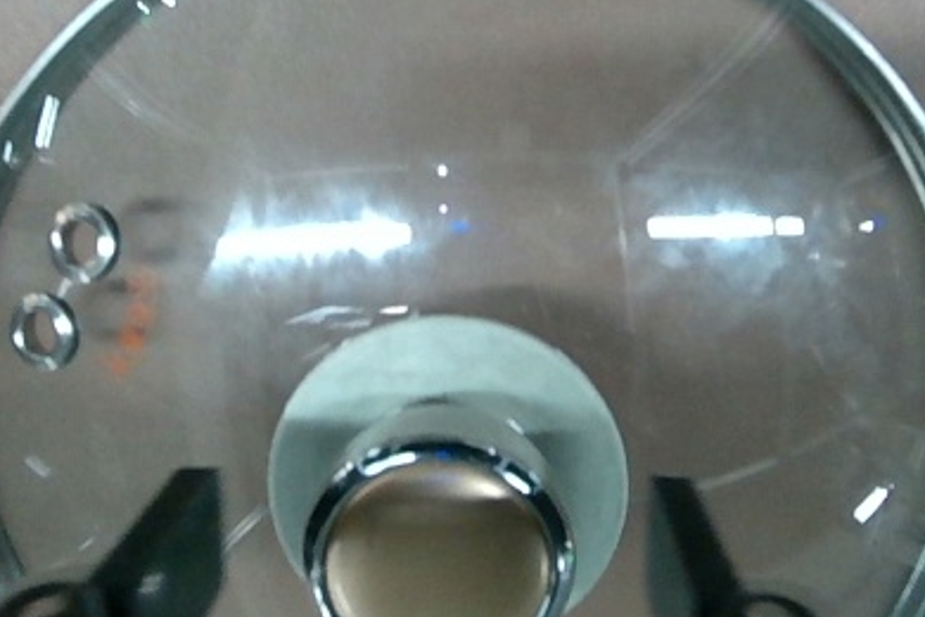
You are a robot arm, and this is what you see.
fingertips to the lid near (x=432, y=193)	0.074 m
